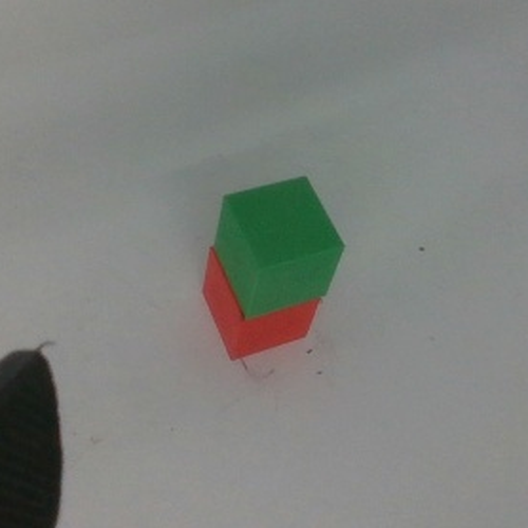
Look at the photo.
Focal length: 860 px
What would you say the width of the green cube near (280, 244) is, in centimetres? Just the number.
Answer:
6.8
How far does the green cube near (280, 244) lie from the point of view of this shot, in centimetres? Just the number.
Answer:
44.8
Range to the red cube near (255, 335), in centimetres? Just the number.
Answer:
49.8
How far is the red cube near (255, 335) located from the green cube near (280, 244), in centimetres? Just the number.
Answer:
7.7
